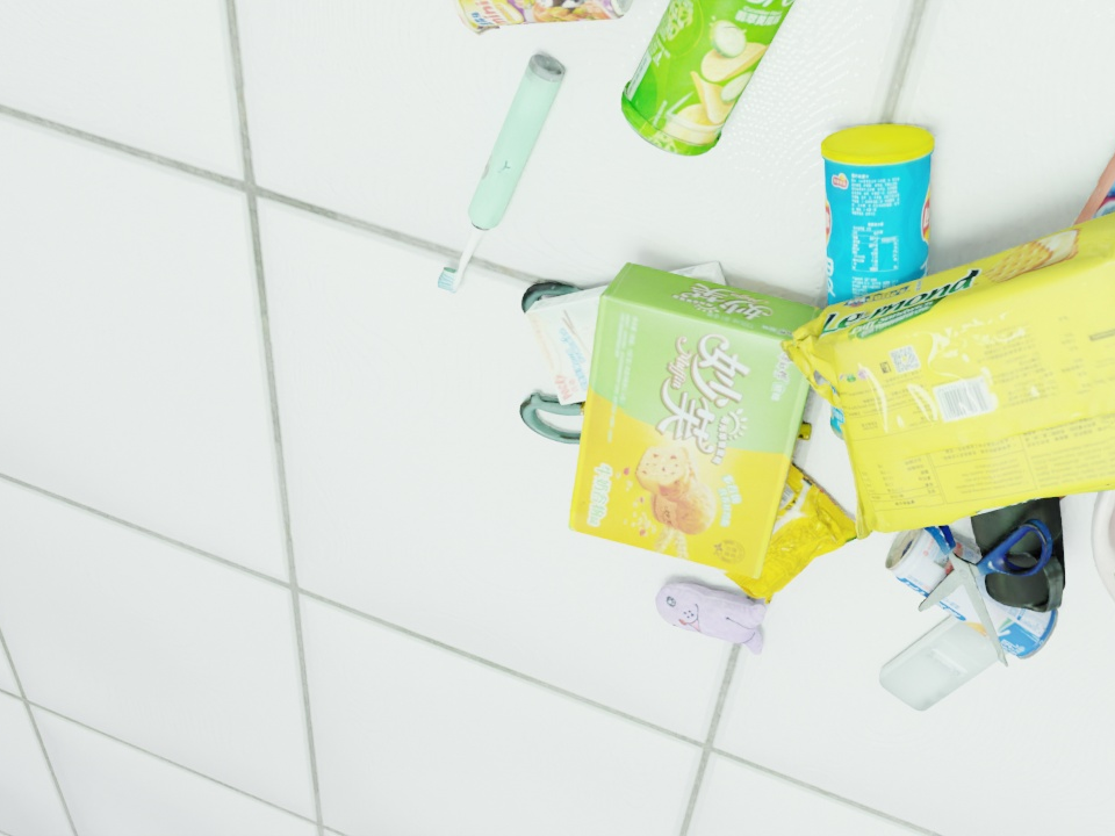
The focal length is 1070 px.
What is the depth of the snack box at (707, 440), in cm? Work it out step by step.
Edge pixels: (721, 284), (659, 554)
Real size parallel to the image plane ≈ 20.7 cm
Size in pixels = √((721 − 659)² + (554 − 284)²) = 277 px
Distance = focal length × real size ÷ size in pixels = 1070 × 20.7 ÷ 277 = 80.0 cm
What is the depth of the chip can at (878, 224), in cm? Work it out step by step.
Edge pixels: (876, 124), (880, 291)
Real size parallel to the image plane ≈ 11.3 cm
Size in pixels = √((880 − 876)² + (291 − 124)²) = 167 px
Distance = focal length × real size ÷ size in pixels = 1070 × 11.3 ÷ 167 = 72.4 cm
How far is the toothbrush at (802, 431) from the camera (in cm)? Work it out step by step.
Edge pixels: (582, 409), (813, 428)
Real size parallel to the image plane ≈ 18.8 cm
Size in pixels = √((813 − 582)² + (428 − 409)²) = 232 px
Distance = focal length × real size ÷ size in pixels = 1070 × 18.8 ÷ 232 = 86.7 cm
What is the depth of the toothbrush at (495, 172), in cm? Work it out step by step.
Edge pixels: (551, 56), (453, 292)
Real size parallel to the image plane ≈ 19.3 cm
Size in pixels = √((551 − 453)² + (292 − 56)²) = 256 px
Distance = focal length × real size ÷ size in pixels = 1070 × 19.3 ÷ 256 = 80.7 cm
